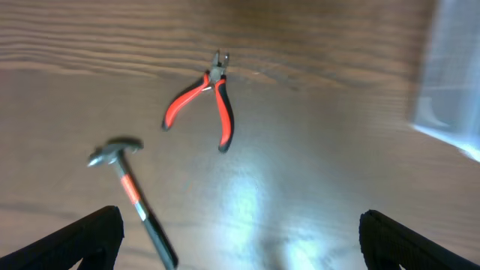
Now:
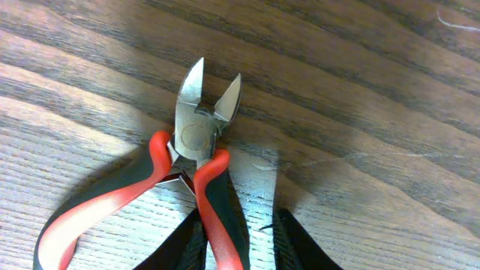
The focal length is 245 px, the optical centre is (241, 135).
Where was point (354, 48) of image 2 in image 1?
[269, 30]
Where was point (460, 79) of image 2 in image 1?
[303, 30]
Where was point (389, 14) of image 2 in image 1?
[275, 20]
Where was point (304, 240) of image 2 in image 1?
on the gripper
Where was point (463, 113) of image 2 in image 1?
[309, 40]
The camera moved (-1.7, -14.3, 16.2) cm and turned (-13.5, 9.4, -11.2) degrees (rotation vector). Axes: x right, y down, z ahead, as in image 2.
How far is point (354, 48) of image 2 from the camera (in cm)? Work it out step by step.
Same point in image 1: (269, 30)
Lens distortion: small
Without the rotation = (269, 30) rotated by (13.5, -9.4, 11.2) degrees = (258, -40)
Parallax in x = 258 - 354 = -96 px
Pixels from centre = 258 - 241 = 17 px
Depth = (focal length * move right - pixels from centre * move ahead) / parallax = (245 * (-1.7) - 17 * 16.2) / (-96) = (-416.5 - 275.4) / (-96) = -691.9 / (-96) = 7.2 cm
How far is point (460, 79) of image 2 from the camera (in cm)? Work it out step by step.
Same point in image 1: (303, 30)
Lens distortion: small
Without the rotation = (303, 30) rotated by (13.5, -9.4, 11.2) degrees = (294, -29)
Parallax in x = 294 - 460 = -166 px
Pixels from centre = 294 - 241 = 53 px
Depth = (focal length * move right - pixels from centre * move ahead) / parallax = (245 * (-1.7) - 53 * 16.2) / (-166) = (-416.5 - 858.6) / (-166) = -1275.1 / (-166) = 7.7 cm
